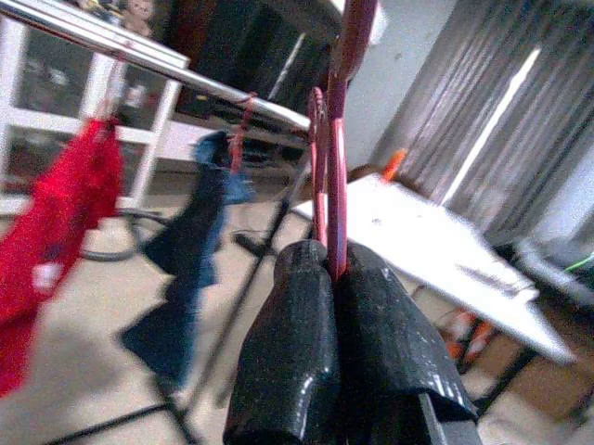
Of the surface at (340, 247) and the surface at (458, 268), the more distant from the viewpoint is the surface at (458, 268).
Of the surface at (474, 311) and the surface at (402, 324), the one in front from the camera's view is the surface at (402, 324).
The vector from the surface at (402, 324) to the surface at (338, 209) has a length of 3.1 cm.
